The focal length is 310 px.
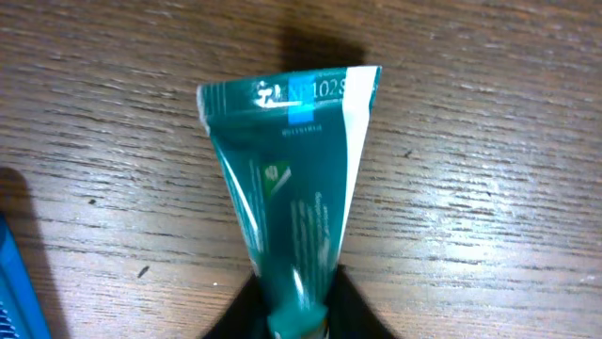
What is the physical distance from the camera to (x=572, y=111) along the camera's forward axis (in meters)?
0.068

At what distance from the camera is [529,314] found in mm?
108

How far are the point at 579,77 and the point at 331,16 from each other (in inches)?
2.13

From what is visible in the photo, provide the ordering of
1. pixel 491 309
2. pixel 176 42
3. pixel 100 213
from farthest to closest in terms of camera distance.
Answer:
pixel 491 309
pixel 100 213
pixel 176 42

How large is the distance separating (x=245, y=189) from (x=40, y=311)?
0.330ft

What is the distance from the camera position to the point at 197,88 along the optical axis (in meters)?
0.064

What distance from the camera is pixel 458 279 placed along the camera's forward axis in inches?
3.85

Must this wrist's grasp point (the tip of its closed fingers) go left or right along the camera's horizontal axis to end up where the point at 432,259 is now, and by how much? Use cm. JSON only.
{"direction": "right", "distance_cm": 4.1}

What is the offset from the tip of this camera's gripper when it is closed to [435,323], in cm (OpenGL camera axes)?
(5.0, -2.2, -1.6)

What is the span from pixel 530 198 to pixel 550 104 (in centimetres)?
2.7

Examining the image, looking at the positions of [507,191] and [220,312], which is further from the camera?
[220,312]

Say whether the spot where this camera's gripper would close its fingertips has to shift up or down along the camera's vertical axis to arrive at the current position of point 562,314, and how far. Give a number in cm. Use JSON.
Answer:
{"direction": "down", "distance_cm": 1.8}

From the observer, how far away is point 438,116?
68mm

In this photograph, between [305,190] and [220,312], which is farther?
[220,312]

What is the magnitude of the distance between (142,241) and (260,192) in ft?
0.157

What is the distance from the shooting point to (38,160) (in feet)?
0.242

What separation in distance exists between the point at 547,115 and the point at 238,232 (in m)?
0.081

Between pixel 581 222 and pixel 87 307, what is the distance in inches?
6.22

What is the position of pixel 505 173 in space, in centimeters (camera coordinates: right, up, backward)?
(5.1, -0.1, -7.6)

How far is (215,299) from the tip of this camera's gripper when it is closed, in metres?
0.031

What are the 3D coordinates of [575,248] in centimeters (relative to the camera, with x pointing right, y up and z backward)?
(8.2, -2.3, -9.1)

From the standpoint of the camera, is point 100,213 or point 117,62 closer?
point 117,62

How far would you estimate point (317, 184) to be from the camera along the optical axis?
64 millimetres

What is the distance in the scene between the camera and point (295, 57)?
0.061m

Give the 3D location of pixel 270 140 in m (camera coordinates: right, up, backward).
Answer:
(-0.006, 0.006, -0.060)

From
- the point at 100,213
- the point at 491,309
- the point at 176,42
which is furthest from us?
the point at 491,309

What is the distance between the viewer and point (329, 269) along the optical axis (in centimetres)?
7.0
